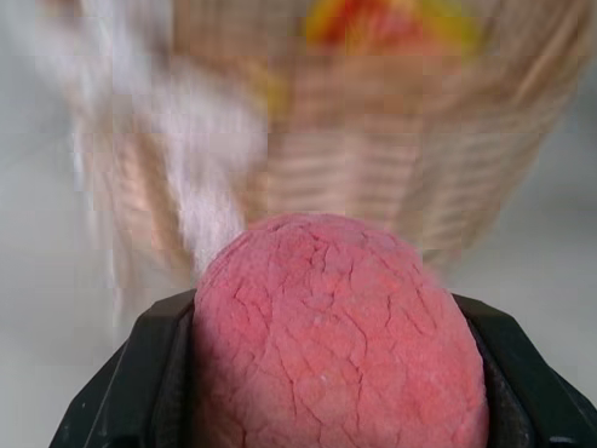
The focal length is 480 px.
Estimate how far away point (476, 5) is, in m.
0.23
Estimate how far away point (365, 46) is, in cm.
24.1
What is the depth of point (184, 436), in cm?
7.4
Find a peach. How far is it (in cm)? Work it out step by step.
Position in the image: (334, 379)
Opposite edges: (194, 382), (483, 382)
Size in the image = 483 − 194 = 289 px
Real size ≈ 4.3 cm
Distance from the camera = focal length × real size / size in the image = 480 × 4.3 / 289 = 7.1 cm
